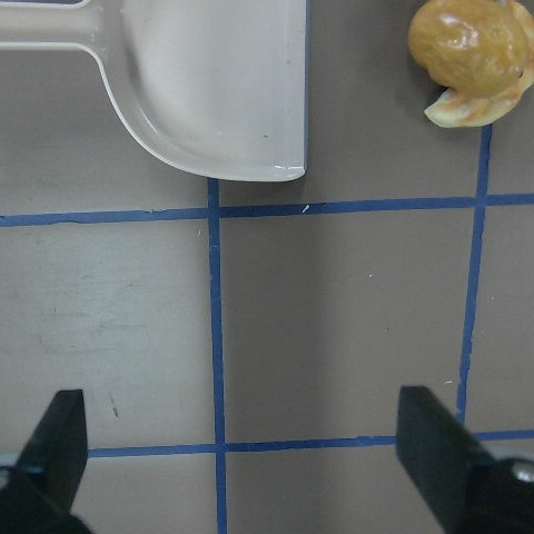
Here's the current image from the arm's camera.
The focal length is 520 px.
Prompt: sideways offset the dustpan vs gripper
I need it in centimeters.
Response: Close to 1.9 centimetres to the left.

Prompt: Wrist camera view: which way, up or down, to aim the gripper at the dustpan?
Response: Go up.

Prompt: So how far away from us is the dustpan in this picture (centimeters)?
Response: Around 43.7 centimetres.

